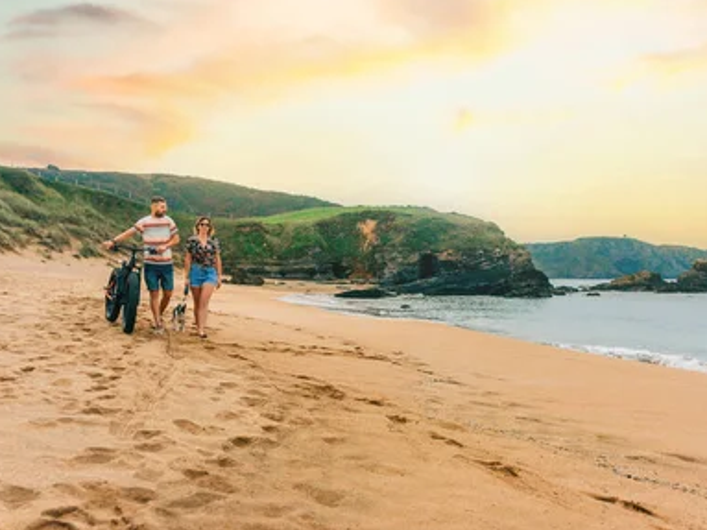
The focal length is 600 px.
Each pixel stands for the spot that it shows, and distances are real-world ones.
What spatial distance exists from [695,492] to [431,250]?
244ft

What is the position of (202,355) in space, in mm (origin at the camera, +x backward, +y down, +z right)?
(-8651, 1319, -2211)

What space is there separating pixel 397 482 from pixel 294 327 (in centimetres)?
1090

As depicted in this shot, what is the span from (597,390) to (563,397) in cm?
107

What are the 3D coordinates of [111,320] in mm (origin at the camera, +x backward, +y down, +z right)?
(-10584, 1000, -4354)

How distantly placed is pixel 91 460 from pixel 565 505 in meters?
3.17

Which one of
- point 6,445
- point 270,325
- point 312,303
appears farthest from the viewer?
point 312,303

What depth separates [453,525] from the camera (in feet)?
11.4

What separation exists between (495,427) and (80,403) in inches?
168

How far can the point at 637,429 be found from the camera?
690cm

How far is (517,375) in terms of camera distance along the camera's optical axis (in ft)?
34.2

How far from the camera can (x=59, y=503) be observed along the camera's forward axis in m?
3.23

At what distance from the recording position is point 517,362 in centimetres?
1196

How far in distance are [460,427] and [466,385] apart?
290 centimetres

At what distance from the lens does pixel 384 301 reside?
42.1 m

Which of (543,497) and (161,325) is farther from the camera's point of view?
(161,325)

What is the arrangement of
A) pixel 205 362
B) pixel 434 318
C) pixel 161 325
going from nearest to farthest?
pixel 205 362
pixel 161 325
pixel 434 318

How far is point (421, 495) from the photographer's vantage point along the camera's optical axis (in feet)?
12.8

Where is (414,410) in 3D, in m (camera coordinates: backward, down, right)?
(-7.00, 1.68, 0.69)

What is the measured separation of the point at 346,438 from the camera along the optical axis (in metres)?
5.18

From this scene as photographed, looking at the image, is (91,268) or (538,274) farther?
(538,274)

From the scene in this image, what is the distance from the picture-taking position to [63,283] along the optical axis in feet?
64.5
